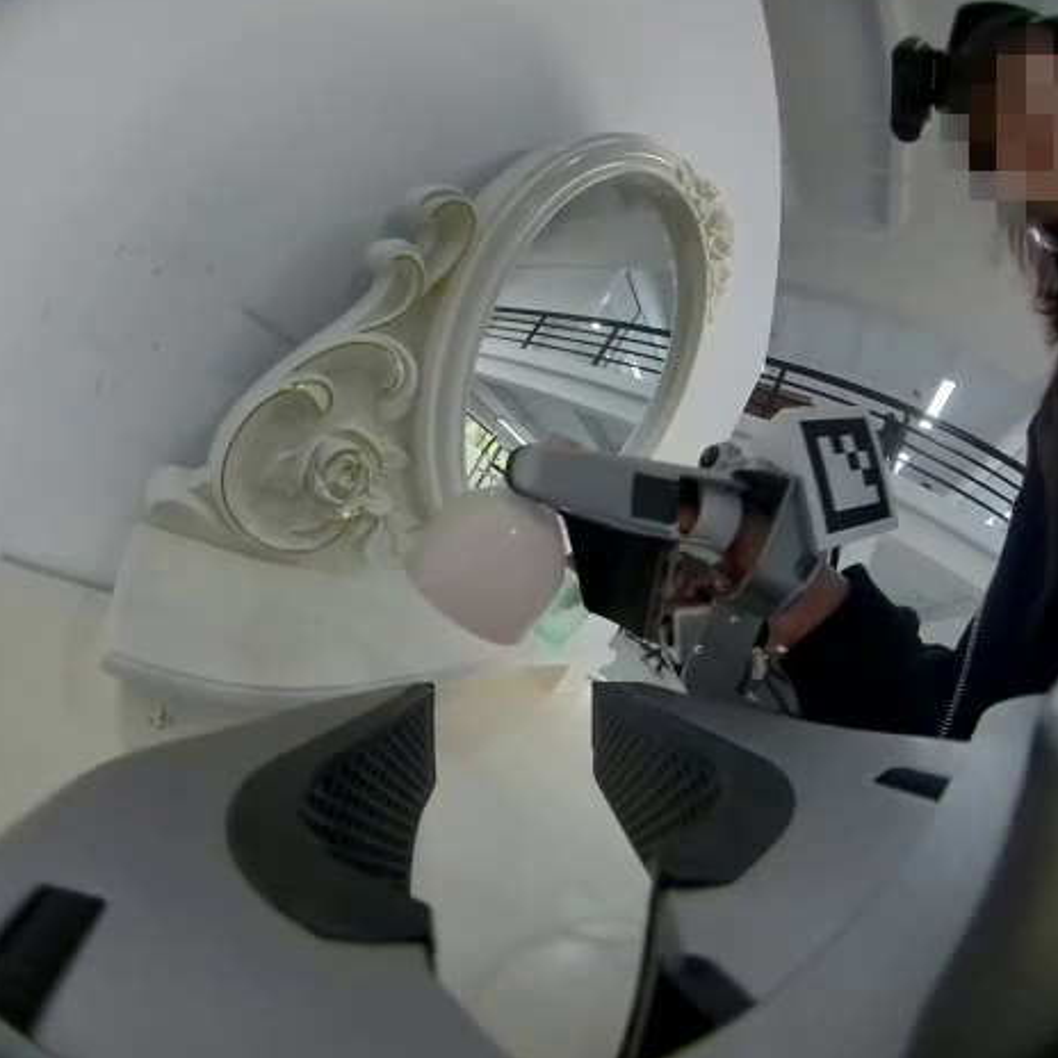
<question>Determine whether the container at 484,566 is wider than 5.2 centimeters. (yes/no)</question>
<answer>Yes.</answer>
